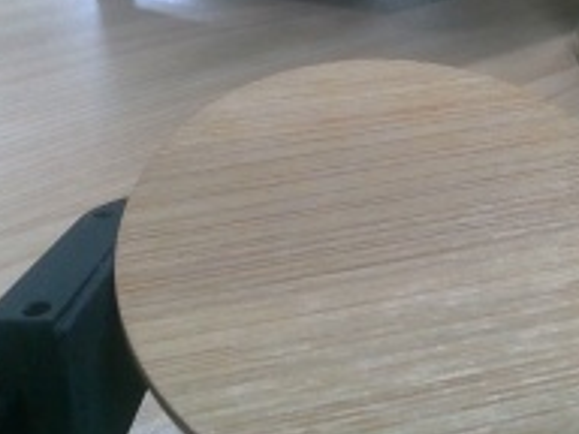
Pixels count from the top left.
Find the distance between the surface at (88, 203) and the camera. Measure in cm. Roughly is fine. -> 20cm
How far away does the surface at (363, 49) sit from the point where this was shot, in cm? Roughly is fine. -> 25cm
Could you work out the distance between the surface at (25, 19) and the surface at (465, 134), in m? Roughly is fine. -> 0.24m
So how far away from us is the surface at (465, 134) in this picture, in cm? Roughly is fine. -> 8cm
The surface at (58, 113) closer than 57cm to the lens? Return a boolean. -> true
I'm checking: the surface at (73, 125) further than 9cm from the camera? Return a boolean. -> true
